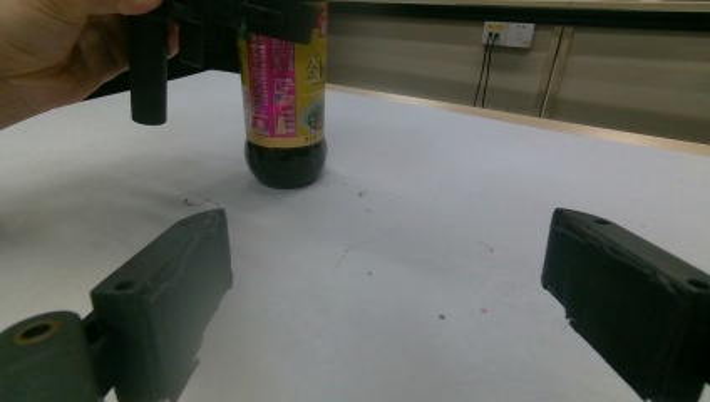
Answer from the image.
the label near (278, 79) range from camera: 24.2 cm
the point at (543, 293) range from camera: 19.0 cm
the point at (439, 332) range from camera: 17.1 cm
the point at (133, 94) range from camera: 25.5 cm
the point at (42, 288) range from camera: 20.1 cm
